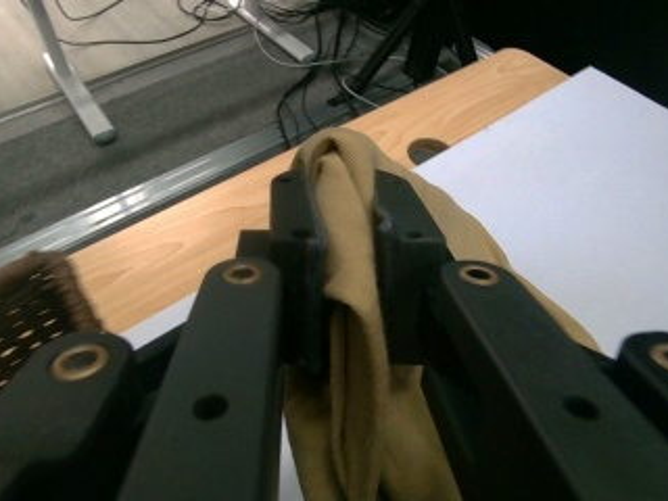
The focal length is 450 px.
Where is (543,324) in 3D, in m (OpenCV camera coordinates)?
(0.030, 0.011, 0.068)

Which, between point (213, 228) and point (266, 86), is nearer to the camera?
point (213, 228)

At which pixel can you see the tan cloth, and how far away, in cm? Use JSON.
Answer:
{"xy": [353, 345], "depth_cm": 8.5}

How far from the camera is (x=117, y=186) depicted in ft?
4.048

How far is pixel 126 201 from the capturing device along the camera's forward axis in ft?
3.957

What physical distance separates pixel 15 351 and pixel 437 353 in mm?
212

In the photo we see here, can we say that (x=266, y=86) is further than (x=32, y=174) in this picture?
Yes

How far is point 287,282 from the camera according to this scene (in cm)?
8.4

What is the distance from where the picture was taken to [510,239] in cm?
38.3

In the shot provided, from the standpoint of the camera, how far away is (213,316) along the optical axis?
0.219 feet

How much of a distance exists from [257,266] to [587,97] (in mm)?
557

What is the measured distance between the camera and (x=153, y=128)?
4.571ft

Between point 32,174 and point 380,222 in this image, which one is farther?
point 32,174

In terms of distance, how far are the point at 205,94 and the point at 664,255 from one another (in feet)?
4.717

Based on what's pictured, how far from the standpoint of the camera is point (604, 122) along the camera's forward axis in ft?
1.618

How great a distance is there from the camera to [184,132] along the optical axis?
139.3 cm

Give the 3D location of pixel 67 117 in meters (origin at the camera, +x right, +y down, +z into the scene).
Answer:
(-0.851, -0.424, 1.388)

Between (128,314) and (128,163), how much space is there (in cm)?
110.4
